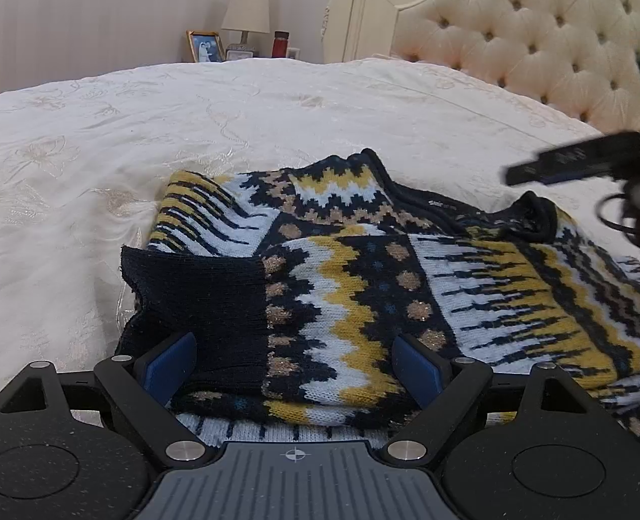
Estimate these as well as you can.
The spot at pixel 320,217 appears at a camera distance of 22 cm.
The spot at pixel 376,402 sits 11 cm from the camera.
Relative to the camera, the spot at pixel 234,117 sits at a depth of 33 cm.
The spot at pixel 340,48 appears at a camera distance of 122 cm.
Looking through the camera, the spot at pixel 477,350 is about 14 cm away.
